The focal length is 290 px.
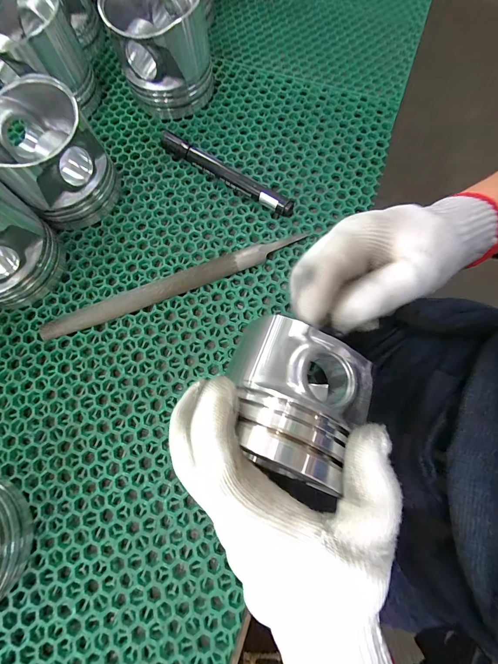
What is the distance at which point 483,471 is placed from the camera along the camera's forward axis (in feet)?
0.658

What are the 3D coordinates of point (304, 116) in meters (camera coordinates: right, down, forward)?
(0.058, -0.225, 0.305)

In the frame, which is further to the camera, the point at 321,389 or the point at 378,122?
the point at 378,122

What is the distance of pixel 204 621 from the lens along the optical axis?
0.634ft

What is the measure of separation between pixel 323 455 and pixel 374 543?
0.042 m

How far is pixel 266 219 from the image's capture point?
274 millimetres

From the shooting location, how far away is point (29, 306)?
0.256 metres

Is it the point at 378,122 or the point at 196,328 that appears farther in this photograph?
the point at 378,122

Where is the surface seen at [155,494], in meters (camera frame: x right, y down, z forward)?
(-0.069, 0.119, 0.215)

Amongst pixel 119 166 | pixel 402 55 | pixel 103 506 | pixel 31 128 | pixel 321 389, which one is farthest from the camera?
pixel 402 55

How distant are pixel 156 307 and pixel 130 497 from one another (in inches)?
5.83

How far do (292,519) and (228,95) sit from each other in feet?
1.263

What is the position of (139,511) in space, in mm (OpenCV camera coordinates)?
(-80, 130, 213)

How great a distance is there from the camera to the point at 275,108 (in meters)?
0.307

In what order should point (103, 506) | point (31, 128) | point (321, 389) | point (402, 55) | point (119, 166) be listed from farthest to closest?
1. point (402, 55)
2. point (119, 166)
3. point (31, 128)
4. point (103, 506)
5. point (321, 389)

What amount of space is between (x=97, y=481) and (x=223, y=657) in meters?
0.140

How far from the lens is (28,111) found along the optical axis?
0.792 feet

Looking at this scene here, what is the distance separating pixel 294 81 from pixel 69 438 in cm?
41.2

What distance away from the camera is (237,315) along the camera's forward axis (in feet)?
0.825

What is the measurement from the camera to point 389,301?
0.161 metres

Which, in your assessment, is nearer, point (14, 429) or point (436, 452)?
point (14, 429)

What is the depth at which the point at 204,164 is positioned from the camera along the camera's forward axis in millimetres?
276

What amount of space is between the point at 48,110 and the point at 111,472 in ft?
0.993
